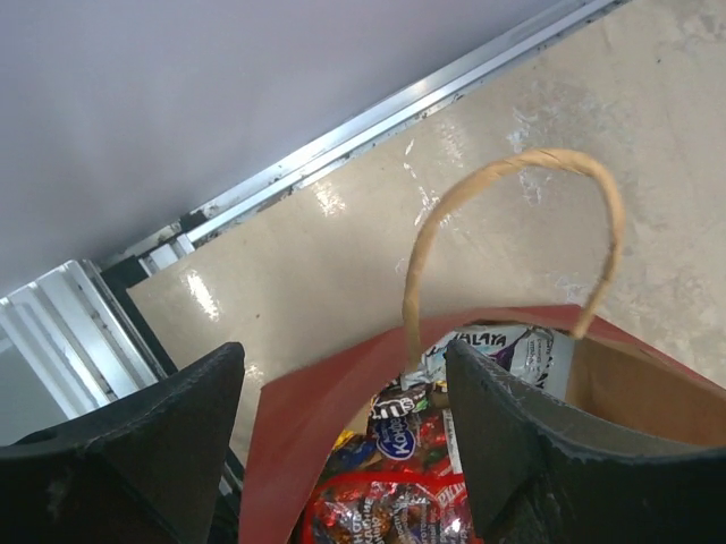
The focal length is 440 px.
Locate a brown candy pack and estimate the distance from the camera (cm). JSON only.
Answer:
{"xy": [398, 407], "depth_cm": 37.9}

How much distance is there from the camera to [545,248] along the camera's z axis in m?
0.423

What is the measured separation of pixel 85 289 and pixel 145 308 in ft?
0.176

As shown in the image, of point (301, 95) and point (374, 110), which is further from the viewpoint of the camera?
point (374, 110)

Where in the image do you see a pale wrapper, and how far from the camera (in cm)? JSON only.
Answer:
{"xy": [517, 353], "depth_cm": 39.0}

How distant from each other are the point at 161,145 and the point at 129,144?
0.024m

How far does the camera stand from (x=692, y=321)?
1.449 ft

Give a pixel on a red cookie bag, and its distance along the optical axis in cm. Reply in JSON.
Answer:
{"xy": [386, 511], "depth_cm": 33.8}

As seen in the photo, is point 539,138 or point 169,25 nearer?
point 169,25

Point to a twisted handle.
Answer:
(511,170)

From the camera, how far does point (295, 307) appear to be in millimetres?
414

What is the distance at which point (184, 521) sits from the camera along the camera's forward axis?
0.098 meters

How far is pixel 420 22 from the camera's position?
0.281 metres

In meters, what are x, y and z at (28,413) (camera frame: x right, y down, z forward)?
(-0.317, 0.128, 0.407)

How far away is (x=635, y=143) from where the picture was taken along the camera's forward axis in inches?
16.45

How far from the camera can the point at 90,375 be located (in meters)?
0.403

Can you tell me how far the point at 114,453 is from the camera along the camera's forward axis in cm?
7.1

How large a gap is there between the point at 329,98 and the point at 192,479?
289 mm

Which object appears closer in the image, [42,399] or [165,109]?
[165,109]

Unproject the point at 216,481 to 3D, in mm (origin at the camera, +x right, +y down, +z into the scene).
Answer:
(-42, 56, 119)

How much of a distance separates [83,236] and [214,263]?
0.109 metres
